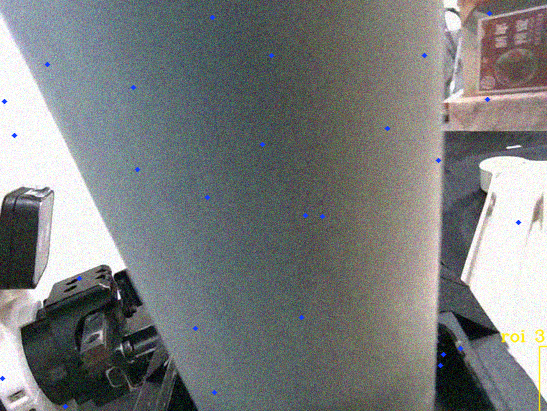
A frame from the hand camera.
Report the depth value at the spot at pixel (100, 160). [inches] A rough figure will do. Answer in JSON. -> {"answer_in": 2}
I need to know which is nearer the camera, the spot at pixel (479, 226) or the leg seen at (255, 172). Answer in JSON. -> {"answer": "leg seen at (255, 172)"}
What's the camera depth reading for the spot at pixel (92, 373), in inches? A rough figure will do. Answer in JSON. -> {"answer_in": 5}
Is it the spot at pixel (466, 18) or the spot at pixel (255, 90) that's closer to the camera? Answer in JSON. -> {"answer": "spot at pixel (255, 90)"}
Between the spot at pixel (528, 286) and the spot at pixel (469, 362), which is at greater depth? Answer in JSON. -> {"answer": "spot at pixel (528, 286)"}
